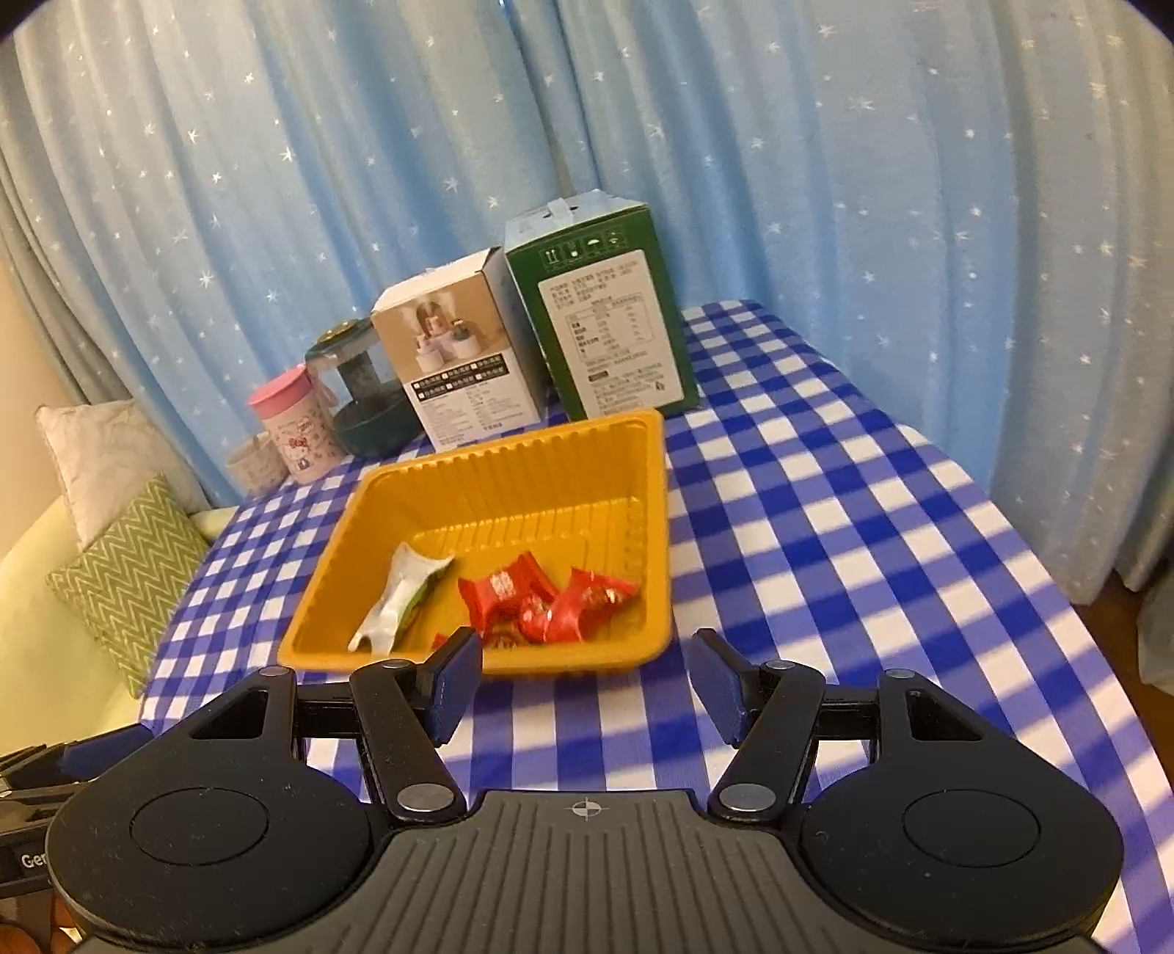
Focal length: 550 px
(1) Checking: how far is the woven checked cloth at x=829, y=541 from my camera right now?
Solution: 35.3 cm.
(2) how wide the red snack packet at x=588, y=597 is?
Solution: 3.2 cm.
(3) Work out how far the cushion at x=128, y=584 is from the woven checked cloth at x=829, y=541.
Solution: 134.9 cm.
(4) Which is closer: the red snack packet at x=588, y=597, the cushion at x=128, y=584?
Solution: The red snack packet.
